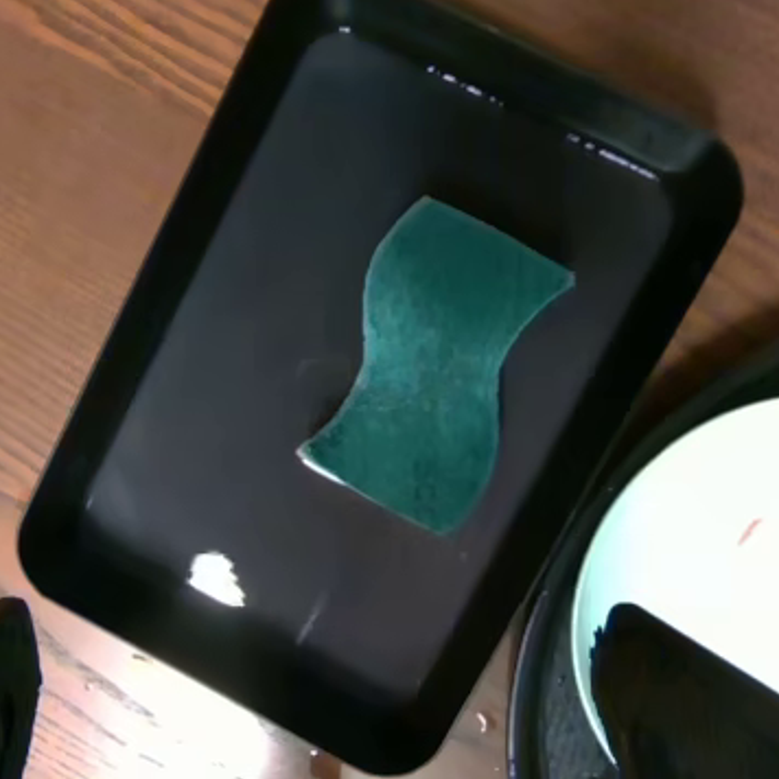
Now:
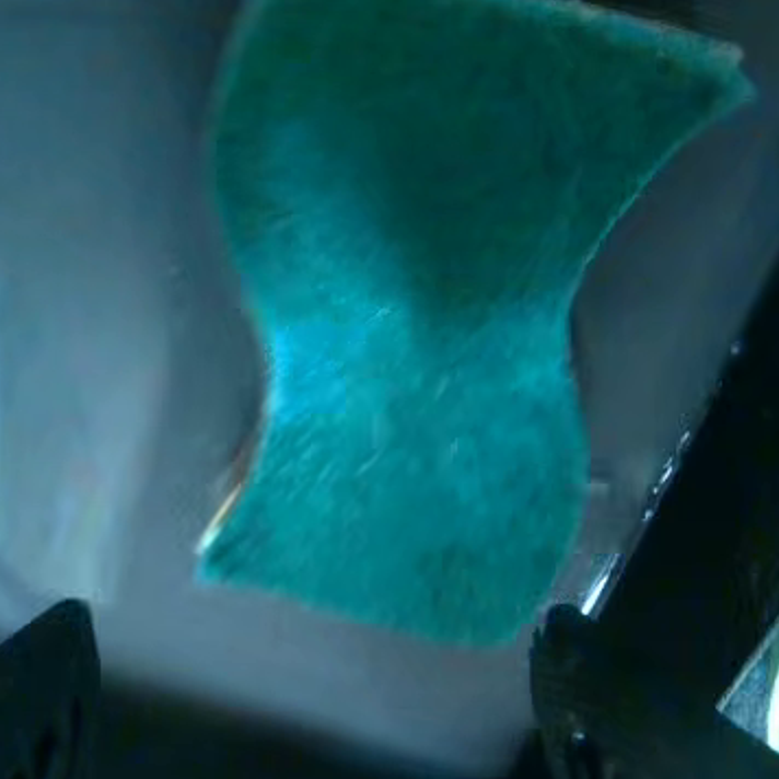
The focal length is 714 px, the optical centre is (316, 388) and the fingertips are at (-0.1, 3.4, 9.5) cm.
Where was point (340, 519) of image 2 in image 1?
[381, 434]
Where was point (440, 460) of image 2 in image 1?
[437, 410]
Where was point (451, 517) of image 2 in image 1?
[435, 443]
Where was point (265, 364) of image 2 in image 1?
[364, 359]
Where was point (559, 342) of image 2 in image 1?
[495, 378]
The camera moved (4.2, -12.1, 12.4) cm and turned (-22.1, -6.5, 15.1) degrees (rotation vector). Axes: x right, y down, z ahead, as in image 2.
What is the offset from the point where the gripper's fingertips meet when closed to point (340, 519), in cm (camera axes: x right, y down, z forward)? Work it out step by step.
Match in image 1: (381, 434)
Lens distortion: small
Corrected for the turn = (381, 434) rotated by (22.1, 6.5, -15.1) degrees = (442, 120)
Disparity in y = 120 - 519 = -399 px
Pixels from centre = 120 - 388 = -268 px
Depth = (focal length * move down - pixels from centre * move ahead) / disparity = (714 * (-12.1) - (-268) * 12.4) / (-399) = (-8639.4 - (-3323.2)) / (-399) = -5316.2 / (-399) = 13.3 cm
Right of the camera = (x - centre x) * depth / focal length = (340 - 316) * 13.3 / 714 = 0.4 cm
Down from the camera = (y - centre y) * depth / focal length = (519 - 388) * 13.3 / 714 = 2.4 cm
From the fingertips = (right, down, depth) - fingertips = (0.4, 2.4, 13.3) - (-0.1, 3.4, 9.5) = (0.5, -1.0, 3.8) cm
Between the fingers? no
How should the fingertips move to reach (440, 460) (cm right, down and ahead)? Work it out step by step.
Match in image 1: (437, 410)
Lens distortion: small
Corrected for the turn = (437, 410) rotated by (22.1, 6.5, -15.1) degrees = (498, 74)
Disparity in y = 74 - 460 = -386 px
Pixels from centre = 74 - 388 = -314 px
Depth = (focal length * move down - pixels from centre * move ahead) / disparity = (714 * (-12.1) - (-314) * 12.4) / (-386) = (-8639.4 - (-3893.6)) / (-386) = -4745.8 / (-386) = 12.3 cm
Right of the camera = (x - centre x) * depth / focal length = (440 - 316) * 12.3 / 714 = 2.1 cm
Down from the camera = (y - centre y) * depth / focal length = (460 - 388) * 12.3 / 714 = 1.2 cm
From the fingertips = (right, down, depth) - fingertips = (2.1, 1.2, 12.3) - (-0.1, 3.4, 9.5) = (2.2, -2.2, 2.8) cm
Between the fingers? no
